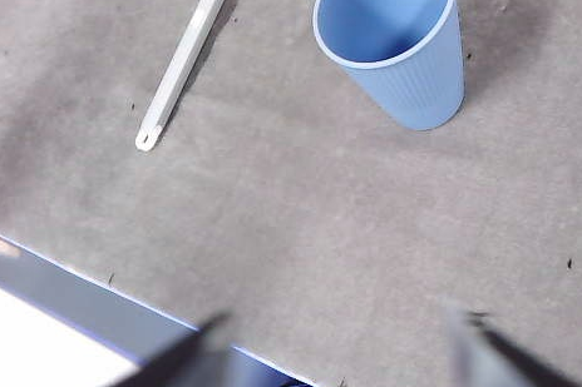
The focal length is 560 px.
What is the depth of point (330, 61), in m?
0.449
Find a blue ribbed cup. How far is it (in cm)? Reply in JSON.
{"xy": [384, 9], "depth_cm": 36.7}
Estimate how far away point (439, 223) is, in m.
0.379
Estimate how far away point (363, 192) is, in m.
0.406
